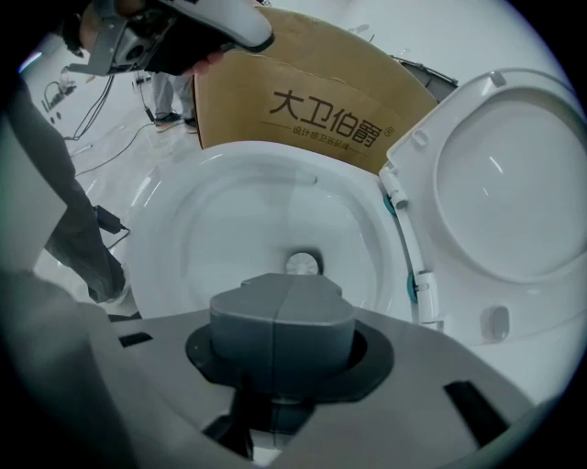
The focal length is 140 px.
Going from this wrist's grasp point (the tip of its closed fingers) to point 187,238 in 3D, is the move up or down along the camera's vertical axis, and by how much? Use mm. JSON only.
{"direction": "up", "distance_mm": 44}

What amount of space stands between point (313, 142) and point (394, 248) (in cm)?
38.4

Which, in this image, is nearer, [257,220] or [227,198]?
[227,198]

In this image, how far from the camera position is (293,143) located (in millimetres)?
399

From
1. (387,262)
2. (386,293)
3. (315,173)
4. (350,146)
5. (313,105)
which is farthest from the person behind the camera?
(350,146)

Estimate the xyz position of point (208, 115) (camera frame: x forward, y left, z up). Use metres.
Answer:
(0.296, 0.243, 0.341)

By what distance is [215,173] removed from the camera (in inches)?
7.63

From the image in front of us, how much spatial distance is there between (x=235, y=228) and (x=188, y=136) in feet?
3.107

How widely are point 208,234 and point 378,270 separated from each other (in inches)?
11.63

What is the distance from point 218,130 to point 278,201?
322 millimetres

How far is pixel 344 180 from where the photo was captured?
0.852ft

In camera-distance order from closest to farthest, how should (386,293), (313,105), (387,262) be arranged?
(386,293) < (387,262) < (313,105)

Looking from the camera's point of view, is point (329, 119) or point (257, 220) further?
point (329, 119)

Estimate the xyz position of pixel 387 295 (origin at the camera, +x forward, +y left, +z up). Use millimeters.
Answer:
(173, -142, -94)

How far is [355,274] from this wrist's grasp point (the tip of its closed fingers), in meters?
0.213

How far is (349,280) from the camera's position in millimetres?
269

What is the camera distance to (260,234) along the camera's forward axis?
0.291 meters

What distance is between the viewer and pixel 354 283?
255mm

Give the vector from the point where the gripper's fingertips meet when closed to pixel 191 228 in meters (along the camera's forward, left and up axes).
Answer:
(0.075, 0.144, 0.059)

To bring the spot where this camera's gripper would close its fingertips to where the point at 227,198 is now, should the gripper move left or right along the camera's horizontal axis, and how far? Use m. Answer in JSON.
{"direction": "left", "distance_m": 0.108}

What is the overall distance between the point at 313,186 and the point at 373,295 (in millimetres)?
241

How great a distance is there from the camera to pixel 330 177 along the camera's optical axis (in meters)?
0.262

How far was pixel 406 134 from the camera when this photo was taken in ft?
0.619

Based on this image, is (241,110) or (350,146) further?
(350,146)

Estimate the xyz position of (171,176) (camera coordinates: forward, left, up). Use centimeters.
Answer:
(14.8, 16.7, 7.8)

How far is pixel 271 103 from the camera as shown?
29.0 cm

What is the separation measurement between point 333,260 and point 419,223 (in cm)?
20.1
